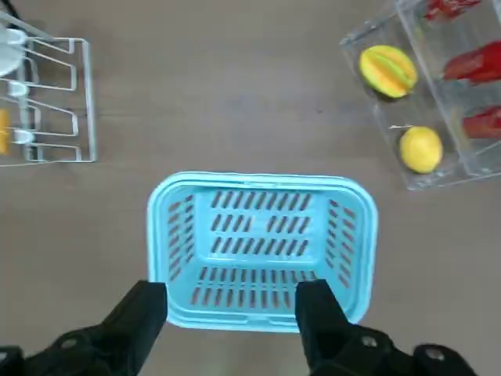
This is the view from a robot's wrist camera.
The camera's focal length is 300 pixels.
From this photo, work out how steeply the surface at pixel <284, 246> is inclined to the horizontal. about 0°
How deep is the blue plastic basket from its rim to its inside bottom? about 17.9 cm
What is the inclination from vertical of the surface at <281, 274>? about 7°
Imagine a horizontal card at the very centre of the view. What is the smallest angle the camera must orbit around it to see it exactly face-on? about 9°
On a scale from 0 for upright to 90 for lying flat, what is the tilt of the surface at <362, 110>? about 90°
